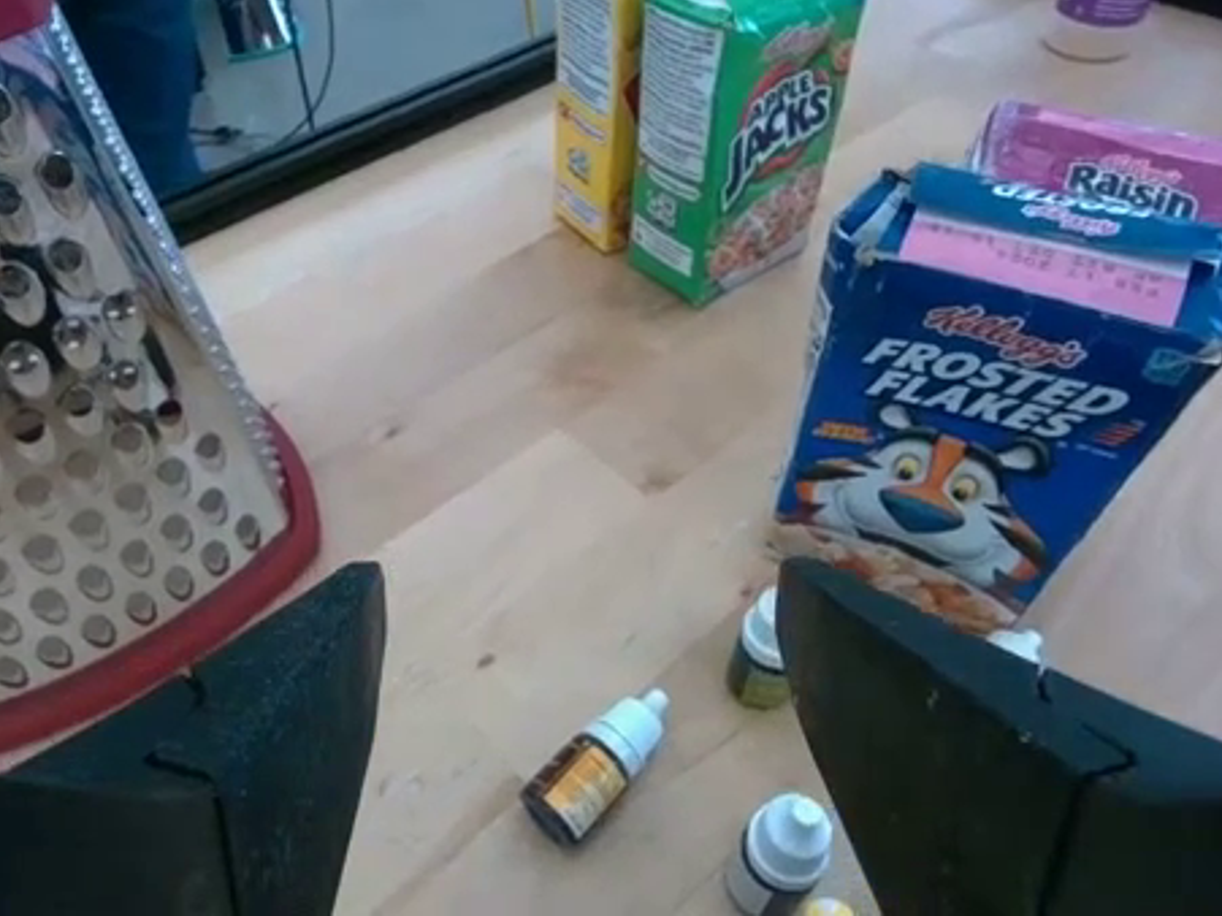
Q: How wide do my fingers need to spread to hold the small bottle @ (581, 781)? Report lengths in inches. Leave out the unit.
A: 0.7
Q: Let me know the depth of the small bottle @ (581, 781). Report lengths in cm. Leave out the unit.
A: 22.0
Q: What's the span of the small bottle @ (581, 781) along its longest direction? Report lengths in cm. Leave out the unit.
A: 4.9
